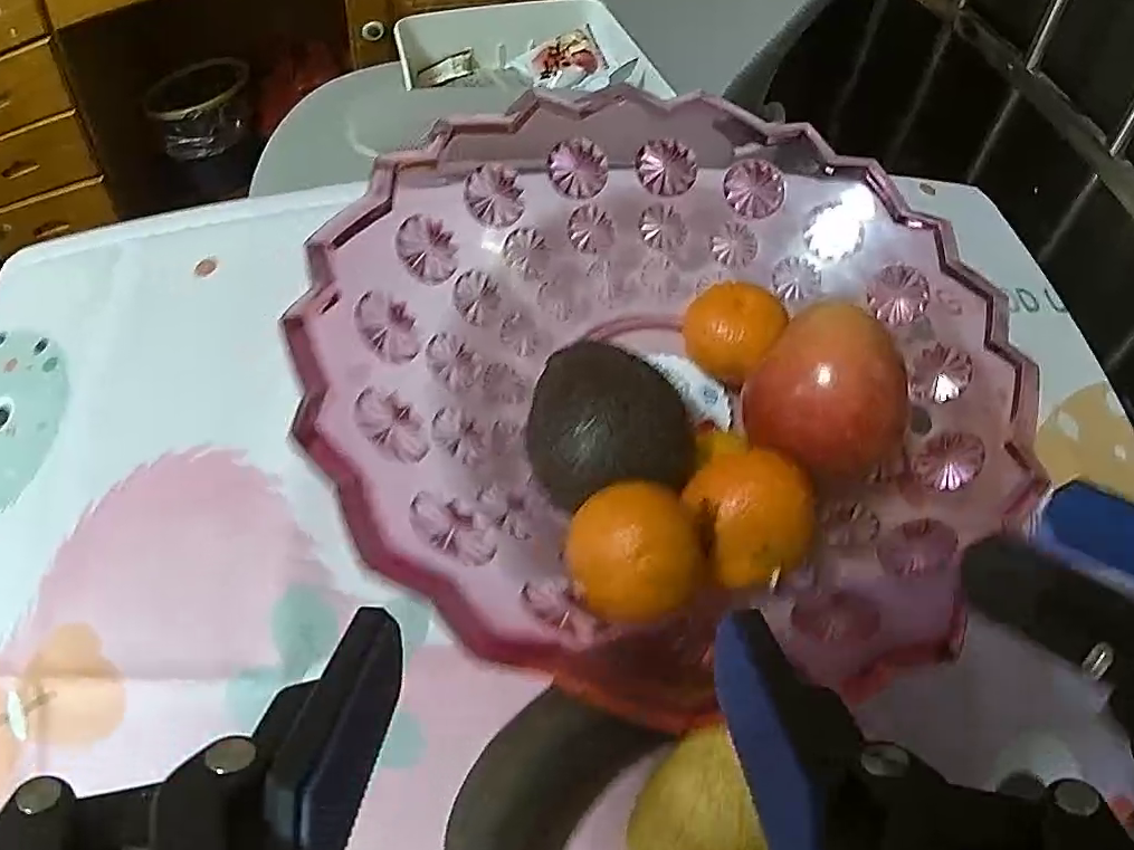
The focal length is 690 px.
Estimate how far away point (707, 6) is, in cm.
47.1
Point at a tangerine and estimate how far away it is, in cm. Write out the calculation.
Location: (630, 543)
Edge pixels: (610, 486), (655, 619)
Size in the image = √((655 - 610)² + (619 - 486)²) = 140 px
True size ≈ 3.8 cm
Distance from the camera = focal length · true size / size in the image = 690 · 3.8 / 140 = 18.7 cm
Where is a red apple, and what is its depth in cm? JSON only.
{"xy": [829, 392], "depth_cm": 21.0}
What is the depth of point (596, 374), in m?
0.221
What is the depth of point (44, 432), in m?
0.259
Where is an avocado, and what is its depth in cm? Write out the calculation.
Location: (606, 417)
Edge pixels: (525, 437), (683, 403)
Size in the image = √((683 - 525)² + (437 - 403)²) = 162 px
True size ≈ 5.2 cm
Distance from the camera = focal length · true size / size in the image = 690 · 5.2 / 162 = 22.1 cm
